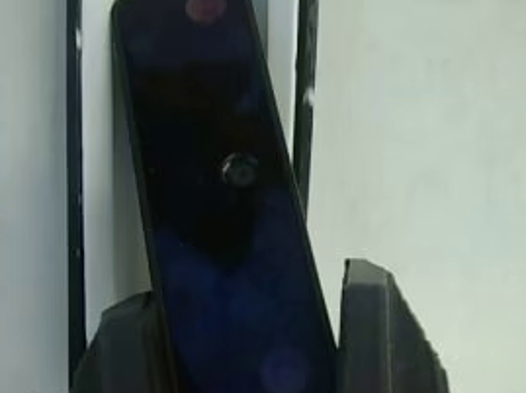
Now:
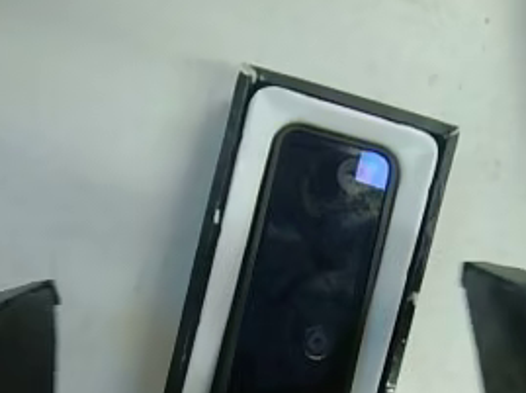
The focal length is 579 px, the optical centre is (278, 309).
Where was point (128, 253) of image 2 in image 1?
[12, 115]
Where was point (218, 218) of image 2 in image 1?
[82, 39]
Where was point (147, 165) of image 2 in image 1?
[11, 16]
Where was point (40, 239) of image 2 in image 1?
out of view
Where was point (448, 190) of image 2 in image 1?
out of view
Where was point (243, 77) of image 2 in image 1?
out of view
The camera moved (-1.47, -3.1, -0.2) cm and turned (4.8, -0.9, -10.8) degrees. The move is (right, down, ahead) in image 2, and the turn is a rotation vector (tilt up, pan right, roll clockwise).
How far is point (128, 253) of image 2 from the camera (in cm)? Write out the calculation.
In image 1: (12, 115)
Lens distortion: small
Corrected for the turn = (12, 115) rotated by (-4.8, 0.9, 10.8) degrees = (65, 125)
Disparity in y = 125 − 253 = -128 px
Pixels from centre = 125 − 309 = -184 px
Depth = (focal length × move down − pixels from centre × move ahead) ÷ disparity = (579 × (-3.1) − (-184) × (-0.2)) ÷ (-128) = (-1794.9 − 36.8) ÷ (-128) = -1831.7 ÷ (-128) = 14.3 cm
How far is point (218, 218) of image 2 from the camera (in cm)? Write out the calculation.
In image 1: (82, 39)
Lens distortion: small
Corrected for the turn = (82, 39) rotated by (-4.8, 0.9, 10.8) degrees = (146, 67)
Disparity in y = 67 − 218 = -151 px
Pixels from centre = 67 − 309 = -242 px
Depth = (focal length × move down − pixels from centre × move ahead) ÷ disparity = (579 × (-3.1) − (-242) × (-0.2)) ÷ (-151) = (-1794.9 − 48.4) ÷ (-151) = -1843.3 ÷ (-151) = 12.2 cm
